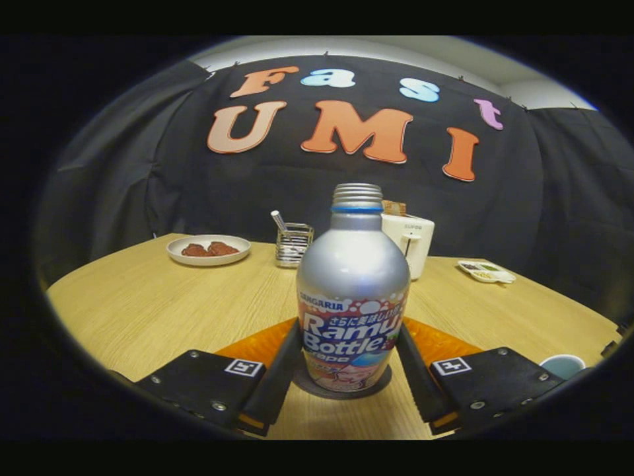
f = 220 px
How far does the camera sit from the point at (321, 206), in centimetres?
77.4 centimetres
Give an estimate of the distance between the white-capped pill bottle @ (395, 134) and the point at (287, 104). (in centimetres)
White-capped pill bottle not visible
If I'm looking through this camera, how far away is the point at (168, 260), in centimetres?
47.8 centimetres
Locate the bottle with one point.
(352, 291)
